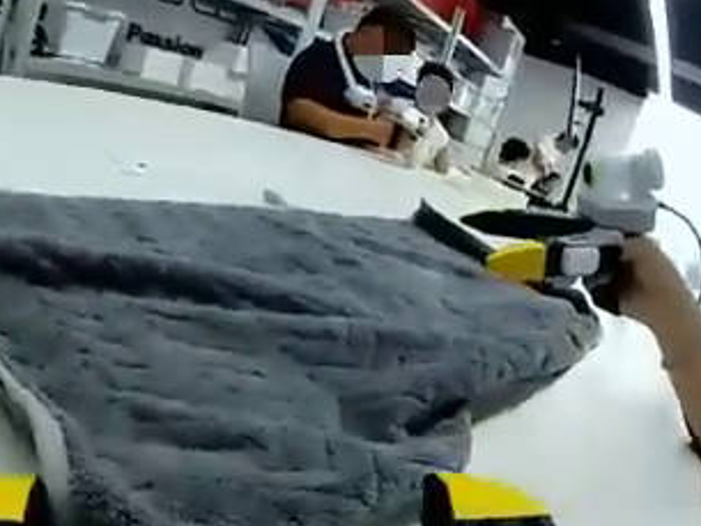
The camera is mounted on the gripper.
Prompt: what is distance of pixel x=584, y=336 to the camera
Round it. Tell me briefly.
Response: 19 inches, roughly.

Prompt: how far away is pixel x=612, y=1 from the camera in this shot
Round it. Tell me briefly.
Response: Roughly 148 inches from the viewpoint.

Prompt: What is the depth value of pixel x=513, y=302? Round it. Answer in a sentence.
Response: The depth is 19 inches.

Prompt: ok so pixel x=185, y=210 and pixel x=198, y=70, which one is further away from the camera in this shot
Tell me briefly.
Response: Pixel x=198, y=70.

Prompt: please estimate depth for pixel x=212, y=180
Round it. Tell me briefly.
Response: Depth: 19 inches.

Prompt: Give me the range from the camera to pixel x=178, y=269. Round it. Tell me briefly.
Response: Somewhere near 9 inches.

